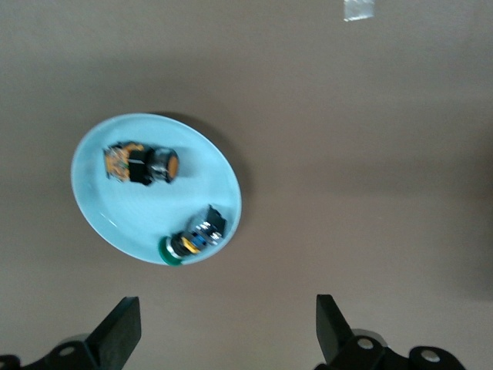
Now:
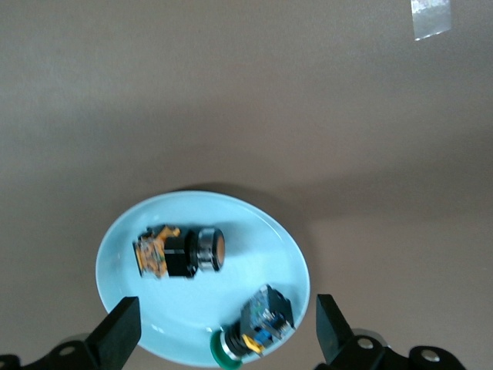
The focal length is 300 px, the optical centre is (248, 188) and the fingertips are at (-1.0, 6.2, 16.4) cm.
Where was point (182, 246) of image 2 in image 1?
[142, 158]
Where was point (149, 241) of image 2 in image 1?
[116, 150]
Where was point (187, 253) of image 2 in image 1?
[146, 165]
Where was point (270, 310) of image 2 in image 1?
[207, 220]
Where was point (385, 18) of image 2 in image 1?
out of view
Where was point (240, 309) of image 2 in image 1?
[185, 222]
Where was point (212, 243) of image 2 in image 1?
[166, 160]
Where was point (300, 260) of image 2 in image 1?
[235, 186]
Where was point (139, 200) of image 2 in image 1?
[113, 117]
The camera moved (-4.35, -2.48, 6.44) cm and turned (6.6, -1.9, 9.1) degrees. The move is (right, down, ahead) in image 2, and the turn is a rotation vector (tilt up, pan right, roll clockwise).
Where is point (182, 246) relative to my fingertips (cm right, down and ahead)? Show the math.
In image 1: (142, 158)
Lens distortion: small
With the camera's turn undone = (142, 158) rotated by (-6.6, 1.9, -9.1) degrees = (153, 209)
Disparity in y = 209 − 246 = -37 px
Pixels from centre = 209 − 188 = 21 px
Depth = (focal length × move down − pixels from centre × move ahead) ÷ disparity = (300 × (-2.48) − 21 × 6.44) ÷ (-37) = (-744 − 135.24) ÷ (-37) = -879.24 ÷ (-37) = 23.8 cm
Right of the camera = (x − centre x) × depth ÷ focal length = (182 − 248) × 23.8 ÷ 300 = -5.2 cm
Down from the camera = (y − centre y) × depth ÷ focal length = (246 − 188) × 23.8 ÷ 300 = 4.6 cm
From the fingertips = (right, down, depth) − fingertips = (-5.2, 4.6, 23.8) − (-1.0, 6.2, 16.4) = (-4.2, -1.6, 7.4) cm
If I closed now, would that point be between the fingertips? no
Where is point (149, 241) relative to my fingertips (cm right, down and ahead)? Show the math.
In image 1: (116, 150)
Lens distortion: small
With the camera's turn undone = (116, 150) rotated by (-6.6, 1.9, -9.1) degrees = (127, 205)
Disparity in y = 205 − 241 = -36 px
Pixels from centre = 205 − 188 = 17 px
Depth = (focal length × move down − pixels from centre × move ahead) ÷ disparity = (300 × (-2.48) − 17 × 6.44) ÷ (-36) = (-744 − 109.48) ÷ (-36) = -853.48 ÷ (-36) = 23.7 cm
Right of the camera = (x − centre x) × depth ÷ focal length = (149 − 248) × 23.7 ÷ 300 = -7.8 cm
Down from the camera = (y − centre y) × depth ÷ focal length = (241 − 188) × 23.7 ÷ 300 = 4.2 cm
From the fingertips = (right, down, depth) − fingertips = (-7.8, 4.2, 23.7) − (-1.0, 6.2, 16.4) = (-6.8, -2.0, 7.3) cm
If I closed now, would that point be between the fingertips? no
